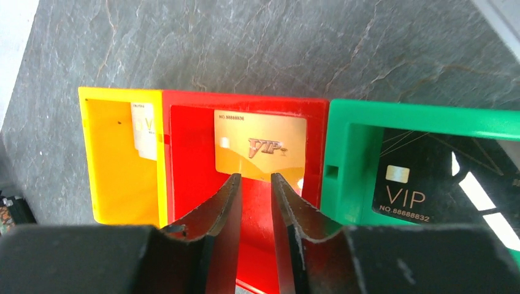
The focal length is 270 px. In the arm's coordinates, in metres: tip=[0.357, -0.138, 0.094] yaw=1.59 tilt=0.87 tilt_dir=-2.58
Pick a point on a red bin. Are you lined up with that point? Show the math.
Red bin: at (184, 154)
Where the gripper would land if lowered straight down: (291, 162)
Offset right in the image ≈ -0.075 m
Offset up in the image ≈ 0.003 m
Image right, in the arm's axes = (cos(yaw), sin(yaw)) = (cos(1.59), sin(1.59)) = (-0.019, 1.000)
Image up, in the arm's axes = (-sin(yaw), cos(yaw)) = (-1.000, -0.019)
Move = offset right × image right + offset up × image up = -0.075 × (-0.019, 1.000) + 0.003 × (-1.000, -0.019) = (-0.002, -0.075) m
Target = tip + move = (0.357, -0.138) + (-0.002, -0.075) = (0.355, -0.213) m
Length of the move = √((-0.002)² + (-0.075)²) = 0.075 m
Lined up (within 0.02 m)? 0.075 ≥ 0.02, so no
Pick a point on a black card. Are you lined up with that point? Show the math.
Black card: at (423, 178)
Where the gripper would land if lowered straight down: (291, 162)
Offset right in the image ≈ 0.081 m
Offset up in the image ≈ 0.001 m
Image right, in the arm's axes = (cos(yaw), sin(yaw)) = (cos(1.59), sin(1.59)) = (-0.019, 1.000)
Image up, in the arm's axes = (-sin(yaw), cos(yaw)) = (-1.000, -0.019)
Move = offset right × image right + offset up × image up = 0.081 × (-0.019, 1.000) + 0.001 × (-1.000, -0.019) = (-0.003, 0.081) m
Target = tip + move = (0.357, -0.138) + (-0.003, 0.081) = (0.354, -0.057) m
Length of the move = √((-0.003)² + 0.081²) = 0.081 m
Lined up (within 0.02 m)? 0.081 ≥ 0.02, so no
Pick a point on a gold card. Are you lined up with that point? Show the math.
Gold card: at (260, 147)
Where the gripper would land if lowered straight down: (291, 162)
Offset right in the image ≈ -0.026 m
Offset up in the image ≈ 0.008 m
Image right, in the arm's axes = (cos(yaw), sin(yaw)) = (cos(1.59), sin(1.59)) = (-0.019, 1.000)
Image up, in the arm's axes = (-sin(yaw), cos(yaw)) = (-1.000, -0.019)
Move = offset right × image right + offset up × image up = -0.026 × (-0.019, 1.000) + 0.008 × (-1.000, -0.019) = (-0.008, -0.026) m
Target = tip + move = (0.357, -0.138) + (-0.008, -0.026) = (0.349, -0.164) m
Length of the move = √((-0.008)² + (-0.026)²) = 0.027 m
Lined up (within 0.02 m)? 0.027 ≥ 0.02, so no
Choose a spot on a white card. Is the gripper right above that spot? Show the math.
White card: at (145, 122)
Where the gripper would land if lowered straight down: (291, 162)
Offset right in the image ≈ -0.165 m
Offset up in the image ≈ 0.022 m
Image right, in the arm's axes = (cos(yaw), sin(yaw)) = (cos(1.59), sin(1.59)) = (-0.019, 1.000)
Image up, in the arm's axes = (-sin(yaw), cos(yaw)) = (-1.000, -0.019)
Move = offset right × image right + offset up × image up = -0.165 × (-0.019, 1.000) + 0.022 × (-1.000, -0.019) = (-0.019, -0.165) m
Target = tip + move = (0.357, -0.138) + (-0.019, -0.165) = (0.338, -0.303) m
Length of the move = √((-0.019)² + (-0.165)²) = 0.166 m
Lined up (within 0.02 m)? 0.166 ≥ 0.02, so no
